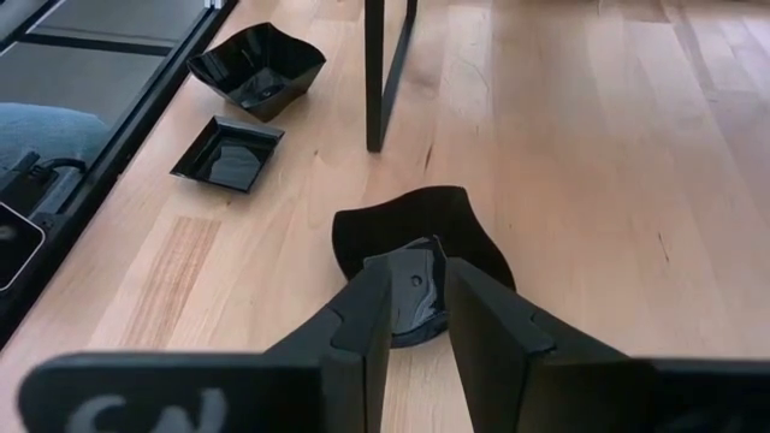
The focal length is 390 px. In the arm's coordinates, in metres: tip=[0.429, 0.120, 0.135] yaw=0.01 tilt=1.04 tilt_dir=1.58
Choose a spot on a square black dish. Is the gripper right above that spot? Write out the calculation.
Square black dish: at (223, 161)
Going straight down, the gripper lands at: (402, 403)
Gap right in the image ≈ -0.130 m
Gap up in the image ≈ 0.162 m
Image right, in the arm's axes = (cos(yaw), sin(yaw)) = (cos(0.01), sin(0.01)) = (1.000, 0.010)
Image up, in the arm's axes = (-sin(yaw), cos(yaw)) = (-0.010, 1.000)
Move = gap right × image right + gap up × image up = -0.130 × (1.000, 0.010) + 0.162 × (-0.010, 1.000) = (-0.132, 0.161) m
Target = tip + move = (0.429, 0.120) + (-0.132, 0.161) = (0.297, 0.281) m
Distance to move = √((-0.132)² + 0.161²) = 0.208 m
Lined up (within 0.02 m)? 0.208 ≥ 0.02, so no
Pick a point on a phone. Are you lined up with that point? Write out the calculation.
Phone: at (22, 236)
Going straight down, the gripper lands at: (402, 403)
Gap right in the image ≈ -0.226 m
Gap up in the image ≈ 0.083 m
Image right, in the arm's axes = (cos(yaw), sin(yaw)) = (cos(0.01), sin(0.01)) = (1.000, 0.010)
Image up, in the arm's axes = (-sin(yaw), cos(yaw)) = (-0.010, 1.000)
Move = gap right × image right + gap up × image up = -0.226 × (1.000, 0.010) + 0.083 × (-0.010, 1.000) = (-0.227, 0.081) m
Target = tip + move = (0.429, 0.120) + (-0.227, 0.081) = (0.202, 0.201) m
Distance to move = √((-0.227)² + 0.081²) = 0.241 m
Lined up (within 0.02 m)? 0.241 ≥ 0.02, so no
